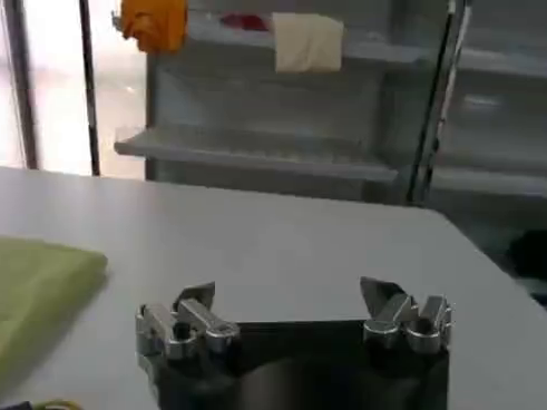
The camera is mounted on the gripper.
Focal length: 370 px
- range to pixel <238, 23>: 1.15 m
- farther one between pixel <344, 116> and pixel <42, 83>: pixel <42, 83>
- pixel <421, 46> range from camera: 1.10 m
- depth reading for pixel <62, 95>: 1.74 m
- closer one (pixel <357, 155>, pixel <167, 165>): pixel <357, 155>
